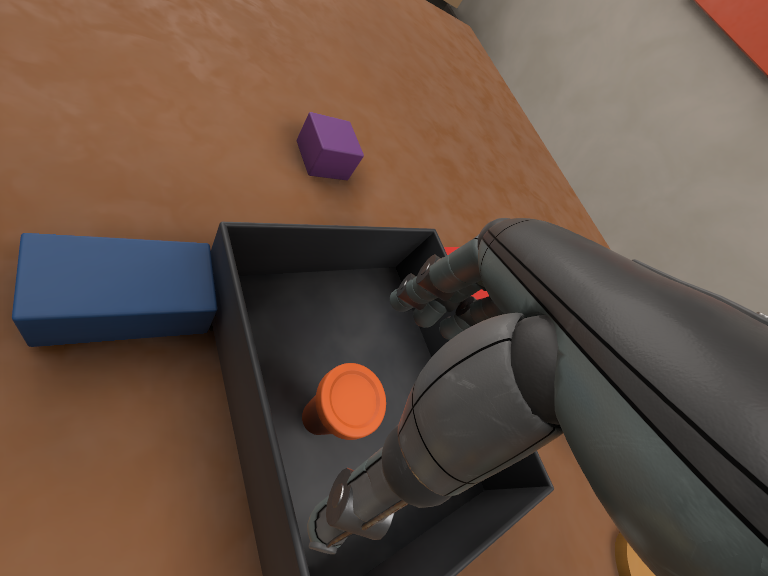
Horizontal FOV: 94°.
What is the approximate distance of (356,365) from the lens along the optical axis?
0.740 ft

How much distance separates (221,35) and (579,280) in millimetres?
488

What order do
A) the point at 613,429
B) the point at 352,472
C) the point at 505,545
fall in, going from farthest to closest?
the point at 505,545 > the point at 352,472 > the point at 613,429

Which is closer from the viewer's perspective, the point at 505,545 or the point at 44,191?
the point at 44,191

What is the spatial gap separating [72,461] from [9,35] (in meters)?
0.322

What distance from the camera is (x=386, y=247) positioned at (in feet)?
1.058

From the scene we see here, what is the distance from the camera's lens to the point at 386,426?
11.18 inches

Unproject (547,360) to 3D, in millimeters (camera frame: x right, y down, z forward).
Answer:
(36, 16, 79)

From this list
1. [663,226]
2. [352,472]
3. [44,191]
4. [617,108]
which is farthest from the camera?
[617,108]

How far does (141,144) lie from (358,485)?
1.016ft

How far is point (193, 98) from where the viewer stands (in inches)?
13.40

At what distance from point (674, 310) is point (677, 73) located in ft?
8.893

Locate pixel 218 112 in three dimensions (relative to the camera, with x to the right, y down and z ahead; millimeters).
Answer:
(-162, -172, 349)

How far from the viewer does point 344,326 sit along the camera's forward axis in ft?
1.006

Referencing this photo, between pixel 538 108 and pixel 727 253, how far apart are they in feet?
4.863

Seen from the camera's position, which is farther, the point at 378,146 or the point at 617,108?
the point at 617,108

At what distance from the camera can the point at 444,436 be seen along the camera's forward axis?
93 millimetres

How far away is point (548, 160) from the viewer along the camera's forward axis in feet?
2.658

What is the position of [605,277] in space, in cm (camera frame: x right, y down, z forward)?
(5.0, -0.2, 8.0)

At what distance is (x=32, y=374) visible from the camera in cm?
19.2

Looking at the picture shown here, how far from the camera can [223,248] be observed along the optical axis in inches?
8.36

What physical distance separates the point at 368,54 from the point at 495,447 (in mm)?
647

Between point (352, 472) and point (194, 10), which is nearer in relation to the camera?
point (352, 472)
